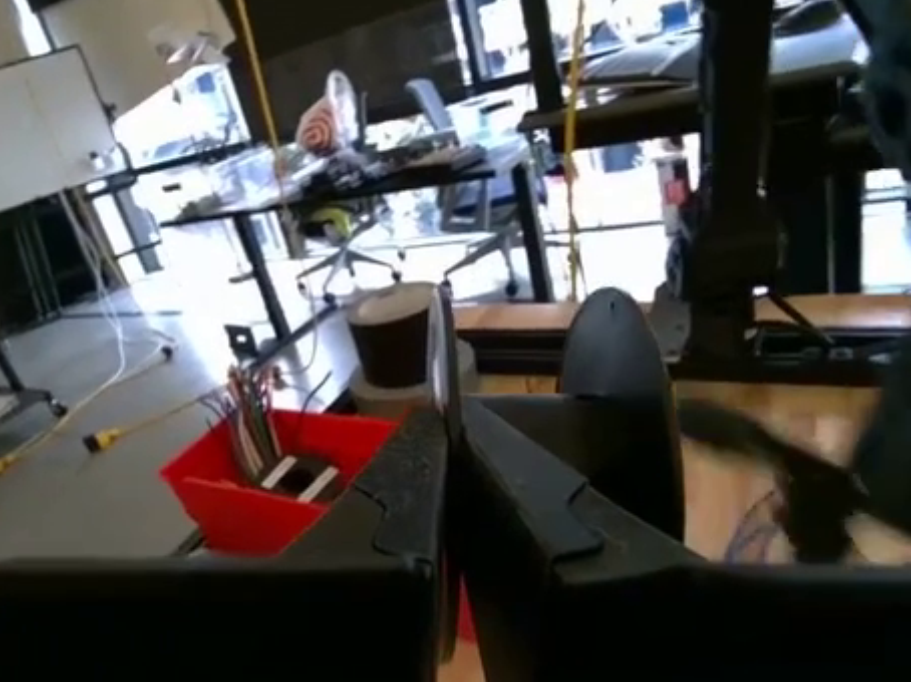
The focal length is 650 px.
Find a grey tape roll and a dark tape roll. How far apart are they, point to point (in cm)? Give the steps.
Grey tape roll: pixel (386, 404), depth ≈ 65.2 cm
Dark tape roll: pixel (392, 311), depth ≈ 65.1 cm
Gap across the image ≈ 9.3 cm
Depth gap = 65.2 - 65.1 = 0.1 cm
Distance = √(gap across the image² + depth gap²) = √(9.3² + 0.1²) = 9.3 cm
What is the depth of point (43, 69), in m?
3.71
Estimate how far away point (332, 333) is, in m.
3.19
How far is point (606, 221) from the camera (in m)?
3.27
